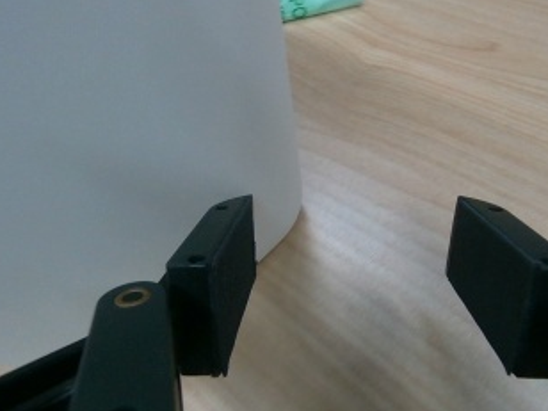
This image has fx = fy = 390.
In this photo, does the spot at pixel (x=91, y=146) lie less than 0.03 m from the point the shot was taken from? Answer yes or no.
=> no
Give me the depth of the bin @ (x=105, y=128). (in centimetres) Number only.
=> 7.4
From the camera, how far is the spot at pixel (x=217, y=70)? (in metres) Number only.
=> 0.094
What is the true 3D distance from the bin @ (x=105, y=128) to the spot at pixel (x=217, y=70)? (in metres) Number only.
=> 0.032
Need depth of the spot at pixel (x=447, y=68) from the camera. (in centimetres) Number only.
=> 18.6
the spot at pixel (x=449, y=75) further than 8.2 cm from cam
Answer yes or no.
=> yes
